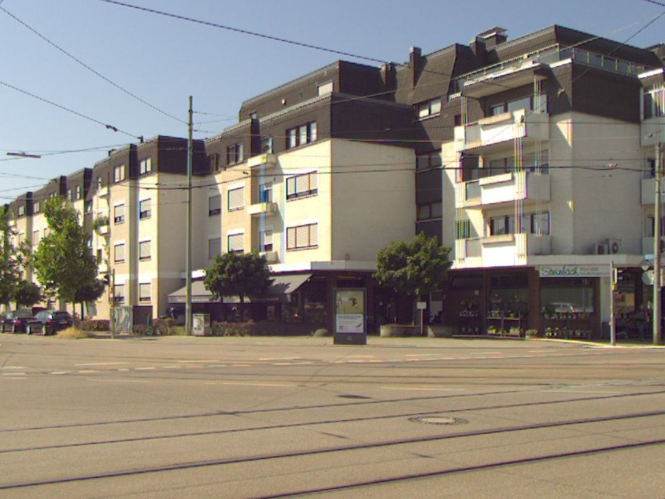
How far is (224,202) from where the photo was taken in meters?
49.2

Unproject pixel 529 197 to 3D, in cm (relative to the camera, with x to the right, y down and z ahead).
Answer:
(923, -235, 3940)

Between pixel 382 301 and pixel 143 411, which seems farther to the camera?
pixel 382 301

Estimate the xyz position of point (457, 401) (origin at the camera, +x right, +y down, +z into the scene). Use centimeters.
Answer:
(184, 221, 1202)

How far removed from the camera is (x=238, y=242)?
155 ft

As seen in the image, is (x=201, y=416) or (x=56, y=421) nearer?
(x=56, y=421)

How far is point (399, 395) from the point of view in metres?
12.6

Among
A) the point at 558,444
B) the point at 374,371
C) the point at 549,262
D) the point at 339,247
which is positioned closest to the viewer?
the point at 558,444

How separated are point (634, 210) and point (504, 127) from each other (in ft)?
26.6

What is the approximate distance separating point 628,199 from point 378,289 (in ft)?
42.5

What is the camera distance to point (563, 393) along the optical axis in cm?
1352

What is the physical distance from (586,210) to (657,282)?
6804 millimetres

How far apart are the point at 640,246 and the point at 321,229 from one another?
15.0 meters

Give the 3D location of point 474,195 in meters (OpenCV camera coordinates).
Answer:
(6.72, -2.51, 39.64)

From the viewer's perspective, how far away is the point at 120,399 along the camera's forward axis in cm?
1136

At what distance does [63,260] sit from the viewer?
4209 cm

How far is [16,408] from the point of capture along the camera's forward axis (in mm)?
10227

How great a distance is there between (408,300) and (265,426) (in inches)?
1424

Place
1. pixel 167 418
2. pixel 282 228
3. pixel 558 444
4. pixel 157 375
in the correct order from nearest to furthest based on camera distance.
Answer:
pixel 558 444, pixel 167 418, pixel 157 375, pixel 282 228

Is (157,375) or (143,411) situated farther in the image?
(157,375)

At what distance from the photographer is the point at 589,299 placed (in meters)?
38.8

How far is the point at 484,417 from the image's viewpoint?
1032cm

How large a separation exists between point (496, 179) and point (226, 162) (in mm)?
17976
